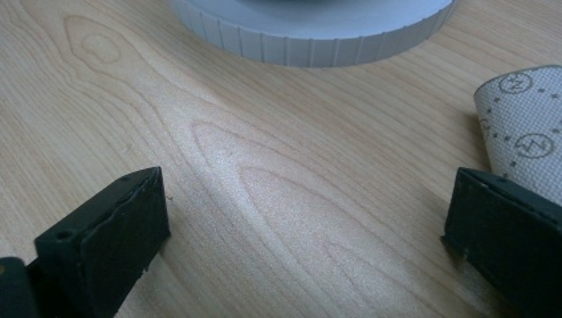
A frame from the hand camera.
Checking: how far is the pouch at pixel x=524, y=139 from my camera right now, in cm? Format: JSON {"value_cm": 8.7}
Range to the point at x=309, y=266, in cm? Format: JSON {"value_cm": 9.0}
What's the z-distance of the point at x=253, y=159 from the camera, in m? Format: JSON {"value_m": 0.108}
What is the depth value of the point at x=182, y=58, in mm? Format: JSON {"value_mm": 131}
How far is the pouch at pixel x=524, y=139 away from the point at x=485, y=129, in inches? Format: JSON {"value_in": 0.5}
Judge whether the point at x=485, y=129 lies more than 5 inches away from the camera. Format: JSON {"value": false}
